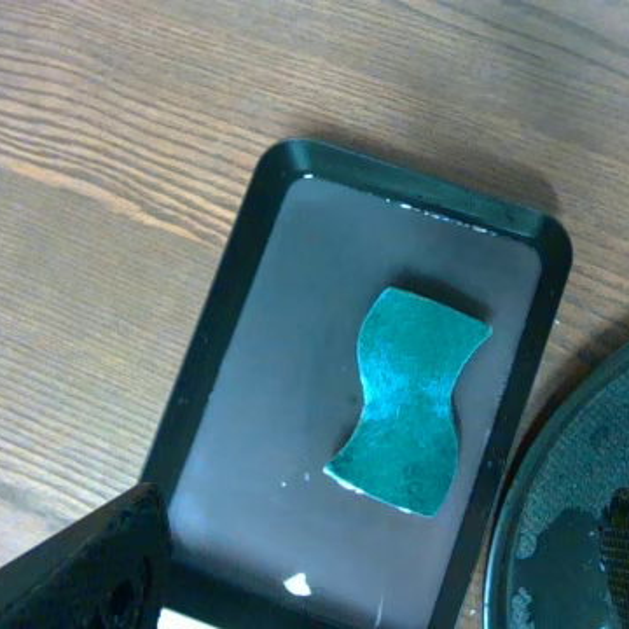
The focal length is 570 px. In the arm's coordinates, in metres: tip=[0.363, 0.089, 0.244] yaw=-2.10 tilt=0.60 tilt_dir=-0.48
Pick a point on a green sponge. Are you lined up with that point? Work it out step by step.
Green sponge: pixel (393, 463)
Spot straight below the gripper: (395, 432)
Gap right in the picture ≈ -0.001 m
Gap up in the picture ≈ -0.017 m
Picture right, in the arm's axes = (cos(yaw), sin(yaw)) = (cos(-2.10), sin(-2.10)) = (-0.505, -0.863)
Picture up, in the arm's axes = (-sin(yaw), cos(yaw)) = (0.863, -0.505)
Move = gap right × picture right + gap up × picture up = -0.001 × (-0.505, -0.863) + (-0.017) × (0.863, -0.505) = (-0.014, 0.009) m
Target = tip + move = (0.363, 0.089) + (-0.014, 0.009) = (0.349, 0.098) m
Length of the move = √((-0.014)² + 0.009²) = 0.017 m
Lined up (within 0.02 m)? 0.017 < 0.02, so yes
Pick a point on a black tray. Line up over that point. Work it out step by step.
Black tray: pixel (352, 228)
Spot straight below the gripper: (395, 432)
Gap right in the picture ≈ -0.029 m
Gap up in the picture ≈ 0.125 m
Picture right, in the arm's axes = (cos(yaw), sin(yaw)) = (cos(-2.10), sin(-2.10)) = (-0.505, -0.863)
Picture up, in the arm's axes = (-sin(yaw), cos(yaw)) = (0.863, -0.505)
Move = gap right × picture right + gap up × picture up = -0.029 × (-0.505, -0.863) + 0.125 × (0.863, -0.505) = (0.123, -0.038) m
Target = tip + move = (0.363, 0.089) + (0.123, -0.038) = (0.486, 0.051) m
Length of the move = √(0.123² + (-0.038)²) = 0.129 m
Lined up before the move (within 0.02 m)? 0.129 ≥ 0.02, so no
